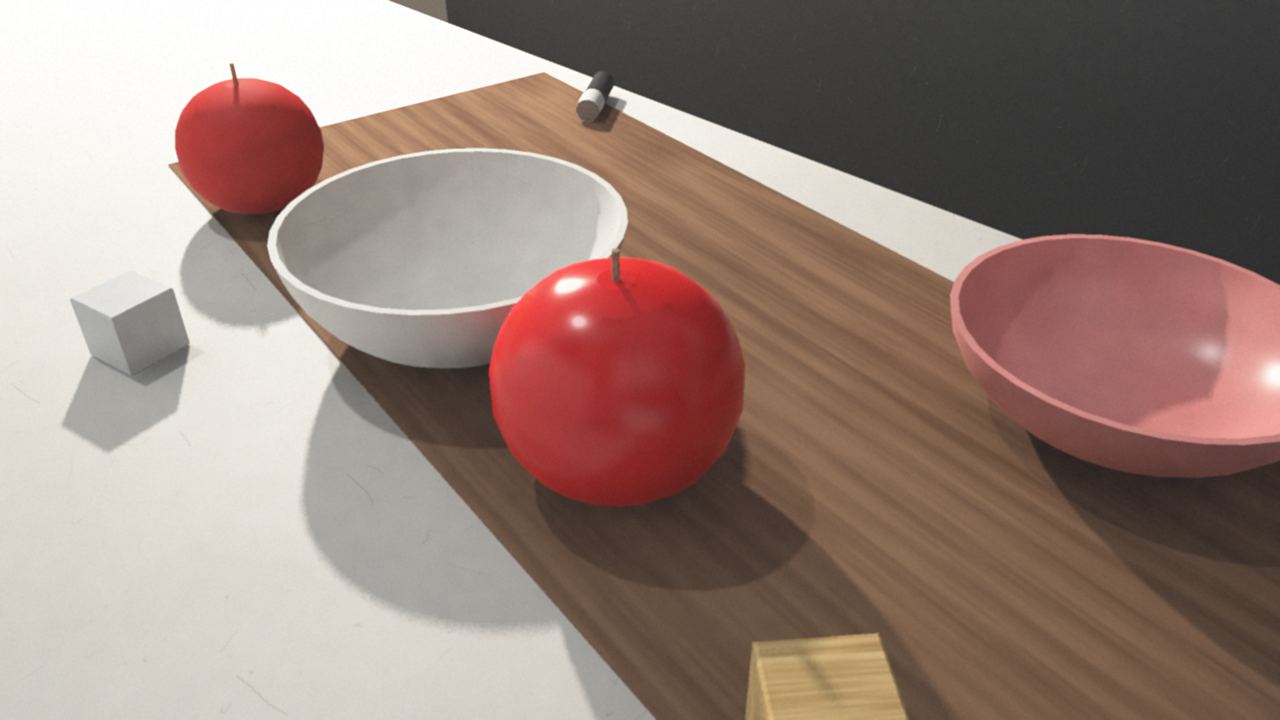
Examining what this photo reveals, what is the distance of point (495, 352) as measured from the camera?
0.325m

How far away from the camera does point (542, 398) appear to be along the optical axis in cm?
30.3

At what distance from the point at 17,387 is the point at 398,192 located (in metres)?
0.171

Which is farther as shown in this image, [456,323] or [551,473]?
[456,323]

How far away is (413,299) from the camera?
446 millimetres

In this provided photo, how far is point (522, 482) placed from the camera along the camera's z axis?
0.355 meters

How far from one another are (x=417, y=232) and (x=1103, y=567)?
0.311m

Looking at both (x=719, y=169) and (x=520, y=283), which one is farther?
(x=719, y=169)

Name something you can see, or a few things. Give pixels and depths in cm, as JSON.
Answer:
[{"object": "block", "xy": [130, 321], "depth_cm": 40.0}, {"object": "battery", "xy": [595, 96], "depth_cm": 61.9}]

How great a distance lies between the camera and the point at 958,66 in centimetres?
86.4

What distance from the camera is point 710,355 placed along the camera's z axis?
0.309 m

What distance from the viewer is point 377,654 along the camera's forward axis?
296 millimetres

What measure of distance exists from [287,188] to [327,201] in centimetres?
7.3

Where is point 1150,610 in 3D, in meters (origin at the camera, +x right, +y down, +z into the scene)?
(0.153, 0.075, 0.308)

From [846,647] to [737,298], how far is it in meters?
0.221

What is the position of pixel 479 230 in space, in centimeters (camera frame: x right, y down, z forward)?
(-7.4, -5.9, 47.1)

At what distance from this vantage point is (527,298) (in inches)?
12.77

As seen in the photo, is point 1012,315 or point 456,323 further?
point 1012,315
